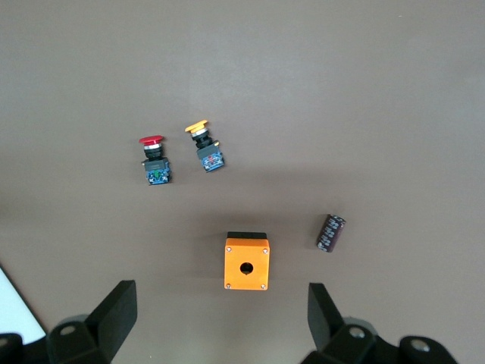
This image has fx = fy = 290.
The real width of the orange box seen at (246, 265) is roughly 70 millimeters.
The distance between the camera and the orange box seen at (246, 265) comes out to 494 millimeters.
